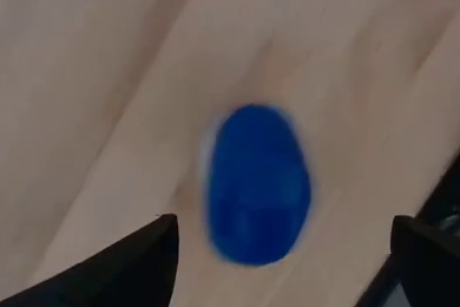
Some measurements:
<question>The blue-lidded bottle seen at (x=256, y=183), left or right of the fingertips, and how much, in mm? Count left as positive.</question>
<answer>10</answer>
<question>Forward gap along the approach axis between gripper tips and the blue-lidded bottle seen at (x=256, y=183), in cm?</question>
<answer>3.0</answer>
